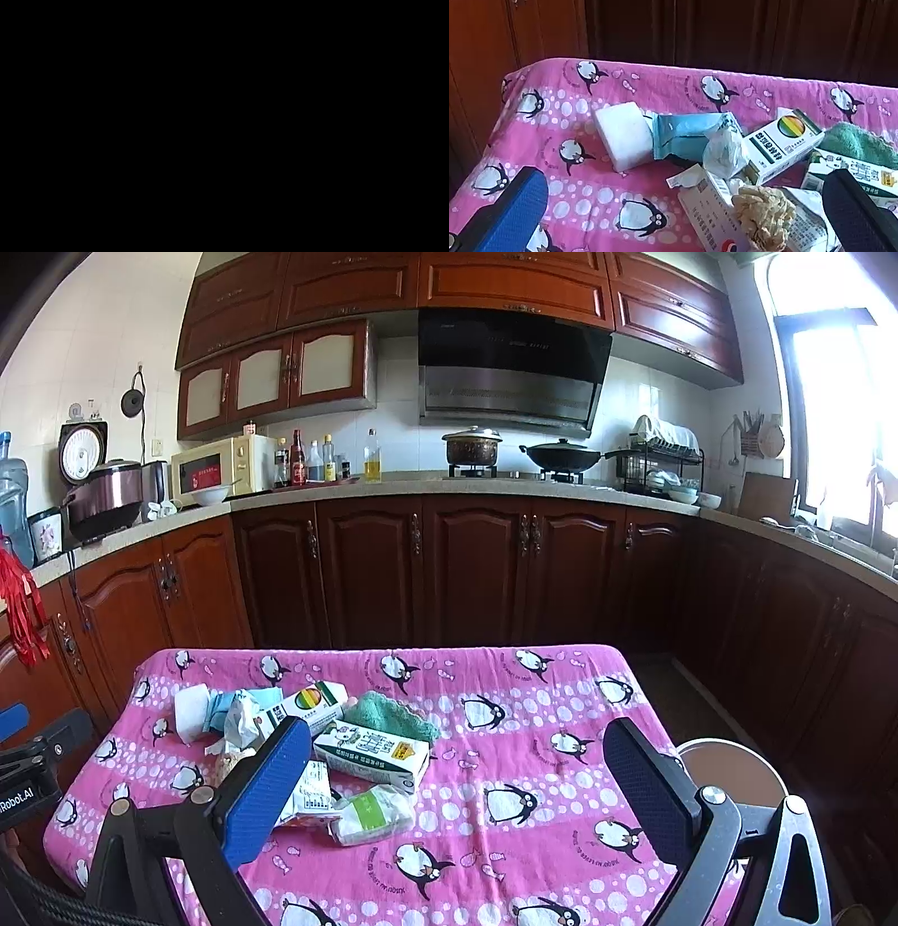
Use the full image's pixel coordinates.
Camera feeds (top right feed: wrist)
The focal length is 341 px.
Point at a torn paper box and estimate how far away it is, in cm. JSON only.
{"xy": [717, 228], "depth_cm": 29.9}
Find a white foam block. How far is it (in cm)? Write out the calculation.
Pixel: (622, 136)
Edge pixels: (604, 143), (649, 126)
Apparent span = √((649 - 604)² + (143 - 126)²) = 48 px
Actual span ≈ 6.1 cm
Depth = focal length × actual span / apparent span = 341 × 6.1 / 48 = 43.3 cm
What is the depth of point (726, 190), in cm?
33.3
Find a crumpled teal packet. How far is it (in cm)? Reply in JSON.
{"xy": [684, 134], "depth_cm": 39.3}
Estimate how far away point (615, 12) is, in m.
1.386
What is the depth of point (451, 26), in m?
0.664
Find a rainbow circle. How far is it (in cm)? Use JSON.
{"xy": [791, 126], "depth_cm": 39.1}
